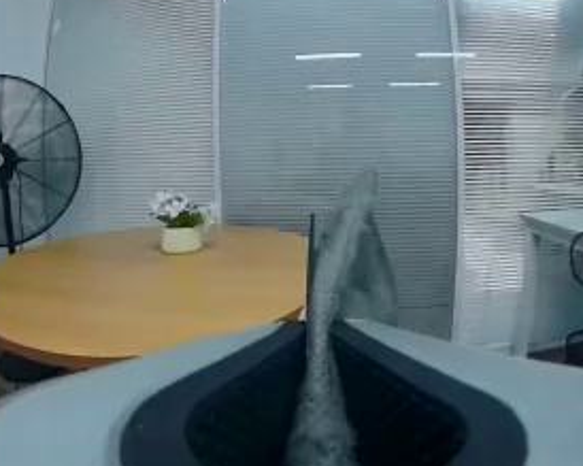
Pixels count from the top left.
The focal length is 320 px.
Input: How far apart are pixel <579, 269> and pixel <439, 296> in real space, point to point? Measure in centimeters.
Output: 76 cm
Input: Pixel <162, 239> from pixel <298, 150>, distance? Measure in centimeters.
Output: 69 cm
Input: Can you tell how far pixel <439, 296> is from the camera? Measure in centimeters.
Output: 143 cm
Input: Is the separation between pixel <394, 107> and the camera under 300 cm? Reply YES or NO.
Output: YES
Input: Compare pixel <298, 150> with pixel <162, 239>: which one is closer to the camera?
Output: pixel <162, 239>
Input: Find the distance between pixel <579, 269> and the camera. Measure in centimeters.
Output: 128 cm
